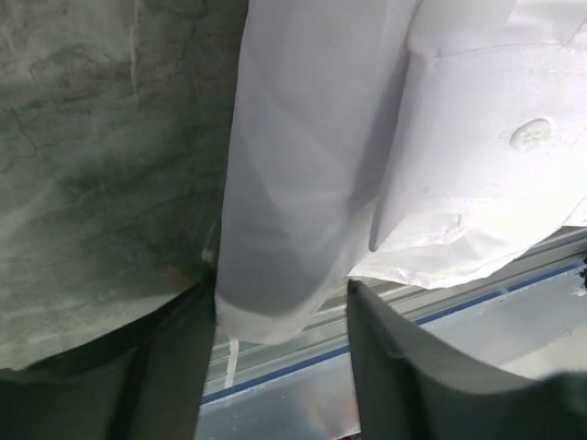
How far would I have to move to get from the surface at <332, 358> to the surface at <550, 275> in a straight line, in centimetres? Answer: 19.7
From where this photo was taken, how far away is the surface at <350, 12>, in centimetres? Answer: 7.7
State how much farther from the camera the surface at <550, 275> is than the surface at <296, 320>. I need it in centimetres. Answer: 19.3
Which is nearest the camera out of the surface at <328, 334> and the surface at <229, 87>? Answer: surface at <229, 87>
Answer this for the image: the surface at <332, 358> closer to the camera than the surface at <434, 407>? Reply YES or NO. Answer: NO
